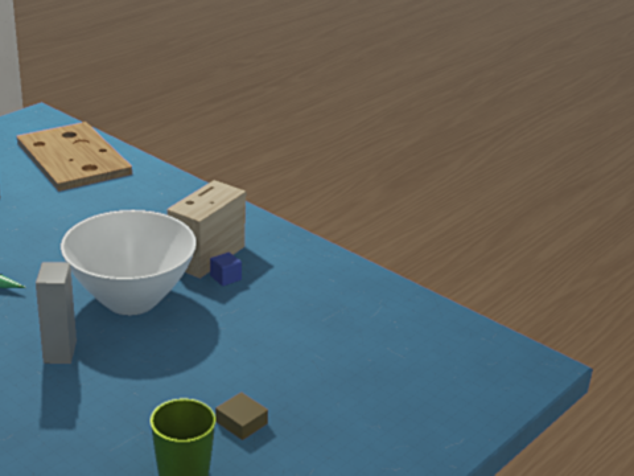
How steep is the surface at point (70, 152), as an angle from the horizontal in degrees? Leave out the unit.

2

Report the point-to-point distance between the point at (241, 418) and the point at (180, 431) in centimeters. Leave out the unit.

5.7

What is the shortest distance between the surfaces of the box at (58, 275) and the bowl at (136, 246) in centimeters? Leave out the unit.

1.8

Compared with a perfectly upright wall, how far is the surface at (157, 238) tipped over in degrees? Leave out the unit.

27

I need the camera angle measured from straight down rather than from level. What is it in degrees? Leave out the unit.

60

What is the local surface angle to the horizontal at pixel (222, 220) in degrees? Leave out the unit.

90

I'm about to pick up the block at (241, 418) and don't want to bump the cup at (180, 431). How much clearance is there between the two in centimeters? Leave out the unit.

3.9

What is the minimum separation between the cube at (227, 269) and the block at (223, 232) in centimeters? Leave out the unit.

0.6

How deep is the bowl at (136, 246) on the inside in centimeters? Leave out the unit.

6.3

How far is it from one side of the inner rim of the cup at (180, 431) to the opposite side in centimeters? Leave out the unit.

4.6

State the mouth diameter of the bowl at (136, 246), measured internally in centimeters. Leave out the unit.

12.2

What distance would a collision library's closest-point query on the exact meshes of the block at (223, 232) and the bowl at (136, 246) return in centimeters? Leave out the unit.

1.0

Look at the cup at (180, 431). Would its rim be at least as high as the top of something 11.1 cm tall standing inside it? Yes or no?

no

